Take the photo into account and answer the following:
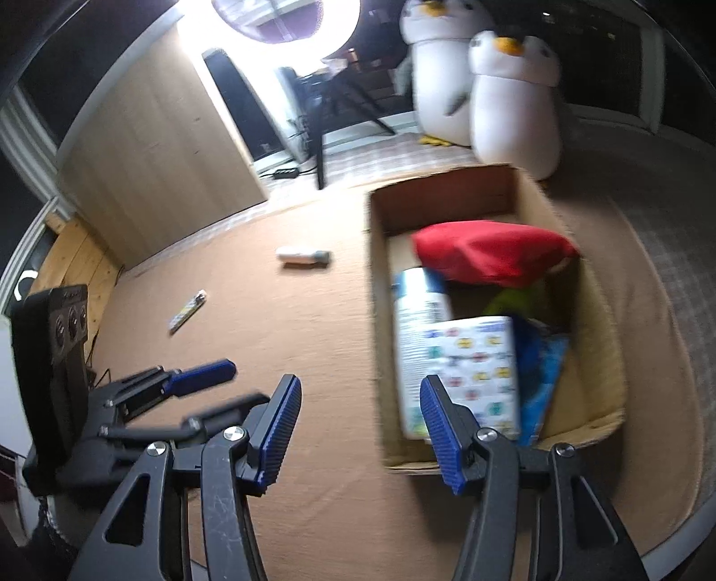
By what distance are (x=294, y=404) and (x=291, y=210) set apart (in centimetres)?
37.2

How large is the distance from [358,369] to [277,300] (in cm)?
14.0

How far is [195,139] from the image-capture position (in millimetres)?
357

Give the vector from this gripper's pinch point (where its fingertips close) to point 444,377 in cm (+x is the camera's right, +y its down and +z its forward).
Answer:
(4.8, 0.3, 2.3)

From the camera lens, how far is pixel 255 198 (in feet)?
1.507

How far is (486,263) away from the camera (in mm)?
161

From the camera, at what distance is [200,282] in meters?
0.406

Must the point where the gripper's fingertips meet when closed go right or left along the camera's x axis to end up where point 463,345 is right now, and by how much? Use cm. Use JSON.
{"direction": "right", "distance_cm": 6.0}

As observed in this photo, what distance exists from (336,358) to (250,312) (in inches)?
5.57

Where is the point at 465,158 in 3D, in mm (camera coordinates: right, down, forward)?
(161, -231, 355)

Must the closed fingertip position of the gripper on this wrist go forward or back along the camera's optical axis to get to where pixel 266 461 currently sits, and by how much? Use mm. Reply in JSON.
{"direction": "back", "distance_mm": 60}

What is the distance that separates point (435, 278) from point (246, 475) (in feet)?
0.698

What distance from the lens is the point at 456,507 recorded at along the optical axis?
164 millimetres

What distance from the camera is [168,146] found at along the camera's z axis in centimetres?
35.7

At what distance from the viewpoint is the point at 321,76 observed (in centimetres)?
31.0

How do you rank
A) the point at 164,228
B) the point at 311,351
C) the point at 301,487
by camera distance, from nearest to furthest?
the point at 301,487, the point at 311,351, the point at 164,228

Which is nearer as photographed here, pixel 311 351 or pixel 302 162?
pixel 311 351

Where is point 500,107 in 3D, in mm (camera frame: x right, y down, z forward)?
(156, -225, 214)

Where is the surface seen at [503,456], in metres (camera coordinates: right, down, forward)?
(0.041, 0.042, 0.063)

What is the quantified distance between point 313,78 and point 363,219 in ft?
0.826

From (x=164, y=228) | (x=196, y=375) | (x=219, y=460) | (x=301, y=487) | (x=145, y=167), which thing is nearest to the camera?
(x=219, y=460)

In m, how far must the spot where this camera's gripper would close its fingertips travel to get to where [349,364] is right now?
0.127

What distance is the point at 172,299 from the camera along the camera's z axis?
0.416 meters

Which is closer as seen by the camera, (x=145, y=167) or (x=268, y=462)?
(x=268, y=462)

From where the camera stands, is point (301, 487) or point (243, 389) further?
point (243, 389)

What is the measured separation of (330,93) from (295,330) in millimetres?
378

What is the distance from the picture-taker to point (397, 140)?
1.429ft
